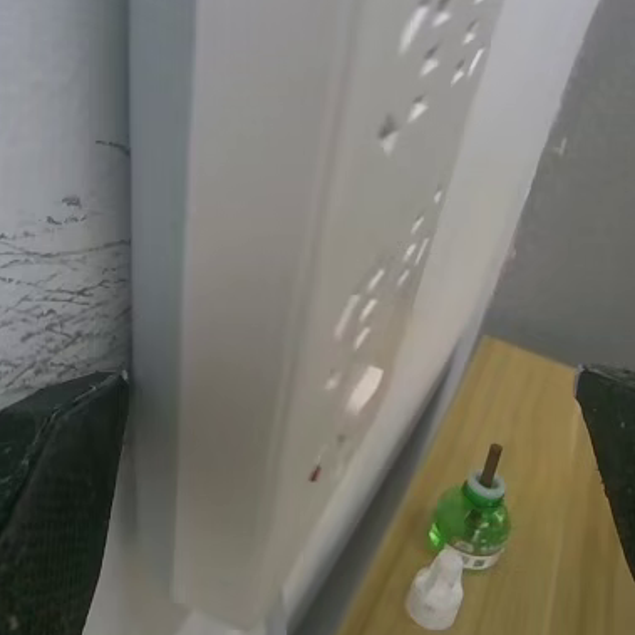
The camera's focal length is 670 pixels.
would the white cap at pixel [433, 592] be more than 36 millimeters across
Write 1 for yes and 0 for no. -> 0
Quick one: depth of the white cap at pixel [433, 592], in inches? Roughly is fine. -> That's 13 inches.
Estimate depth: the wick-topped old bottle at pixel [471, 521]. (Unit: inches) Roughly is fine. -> Maybe 14 inches.
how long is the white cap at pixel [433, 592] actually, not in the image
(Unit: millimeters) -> Best guess, 39 millimeters.
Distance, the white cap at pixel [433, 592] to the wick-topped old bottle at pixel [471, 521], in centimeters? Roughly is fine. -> Around 5 centimeters, point to point.
